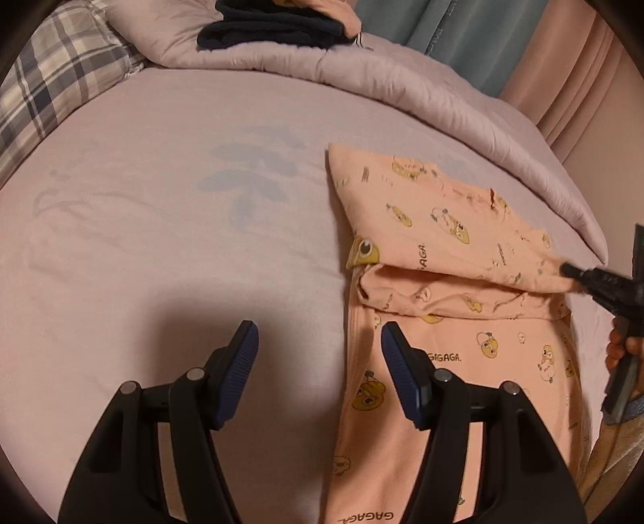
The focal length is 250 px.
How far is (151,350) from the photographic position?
0.343 ft

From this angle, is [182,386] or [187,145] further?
[187,145]

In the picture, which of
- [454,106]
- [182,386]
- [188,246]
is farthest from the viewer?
[454,106]

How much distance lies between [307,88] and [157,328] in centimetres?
39.2

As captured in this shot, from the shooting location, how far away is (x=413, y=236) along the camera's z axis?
16.3cm

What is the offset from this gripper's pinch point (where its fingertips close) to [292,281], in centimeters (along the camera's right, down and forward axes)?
(-1.8, -2.4, 2.0)

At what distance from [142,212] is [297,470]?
0.193 metres

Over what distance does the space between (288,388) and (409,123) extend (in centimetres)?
41.8

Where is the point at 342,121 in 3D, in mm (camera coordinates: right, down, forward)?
(28, -190, 289)

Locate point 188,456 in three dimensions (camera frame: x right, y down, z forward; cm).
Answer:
(-3.2, 4.7, 4.0)

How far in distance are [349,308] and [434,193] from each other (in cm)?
18.4

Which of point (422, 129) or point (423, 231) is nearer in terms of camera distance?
point (423, 231)

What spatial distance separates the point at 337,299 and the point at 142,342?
0.119 m

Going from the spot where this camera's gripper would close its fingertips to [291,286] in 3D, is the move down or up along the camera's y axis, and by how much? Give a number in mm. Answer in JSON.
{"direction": "up", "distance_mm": 22}

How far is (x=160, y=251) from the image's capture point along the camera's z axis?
0.135m

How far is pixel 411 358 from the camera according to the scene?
0.085 m

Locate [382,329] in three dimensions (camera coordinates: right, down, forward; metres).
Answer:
(0.029, 0.031, 0.113)

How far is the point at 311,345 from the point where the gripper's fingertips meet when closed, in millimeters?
11

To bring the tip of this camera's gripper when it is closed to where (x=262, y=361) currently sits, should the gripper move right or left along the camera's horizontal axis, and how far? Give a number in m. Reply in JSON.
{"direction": "left", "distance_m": 0.031}

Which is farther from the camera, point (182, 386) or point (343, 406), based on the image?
point (343, 406)

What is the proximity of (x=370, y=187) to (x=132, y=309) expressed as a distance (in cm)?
18.3

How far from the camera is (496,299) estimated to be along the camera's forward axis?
18.1cm

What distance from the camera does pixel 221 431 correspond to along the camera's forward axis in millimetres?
95

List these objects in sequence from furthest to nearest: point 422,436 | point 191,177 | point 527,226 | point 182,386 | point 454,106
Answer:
point 454,106
point 527,226
point 191,177
point 422,436
point 182,386

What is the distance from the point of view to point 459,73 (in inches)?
28.64

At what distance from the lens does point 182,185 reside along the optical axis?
166 millimetres

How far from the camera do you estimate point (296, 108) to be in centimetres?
27.9
